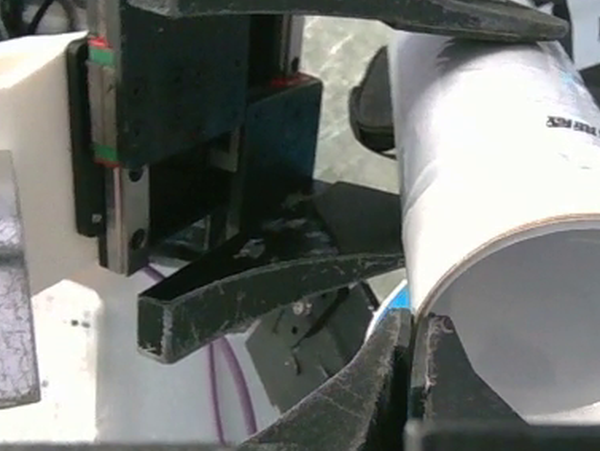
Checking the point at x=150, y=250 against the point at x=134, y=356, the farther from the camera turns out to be the point at x=134, y=356.
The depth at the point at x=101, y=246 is 7.9 in.
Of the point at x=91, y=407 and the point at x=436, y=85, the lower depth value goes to the point at x=436, y=85.
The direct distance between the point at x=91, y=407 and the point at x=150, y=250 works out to 24.7 in.
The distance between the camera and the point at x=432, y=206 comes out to 6.0 in.
